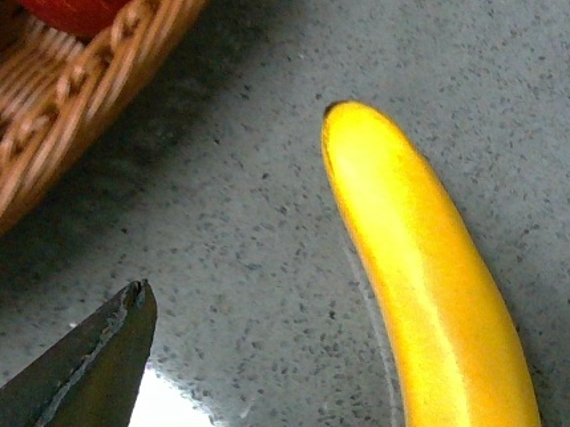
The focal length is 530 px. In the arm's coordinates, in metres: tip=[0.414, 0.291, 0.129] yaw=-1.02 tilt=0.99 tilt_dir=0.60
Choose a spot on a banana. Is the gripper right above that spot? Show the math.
Banana: pixel (429, 287)
Spot straight below the gripper: (350, 358)
Error right in the image ≈ 0.023 m
Error up in the image ≈ 0.014 m
Image right, in the arm's axes = (cos(yaw), sin(yaw)) = (cos(-1.02), sin(-1.02)) = (0.523, -0.852)
Image up, in the arm's axes = (-sin(yaw), cos(yaw)) = (0.852, 0.523)
Move = error right × image right + error up × image up = 0.023 × (0.523, -0.852) + 0.014 × (0.852, 0.523) = (0.024, -0.012) m
New position = tip + move = (0.414, 0.291) + (0.024, -0.012) = (0.438, 0.279) m
Length of the move = √(0.024² + (-0.012)²) = 0.027 m
Lined up (within 0.02 m)? 0.027 ≥ 0.02, so no
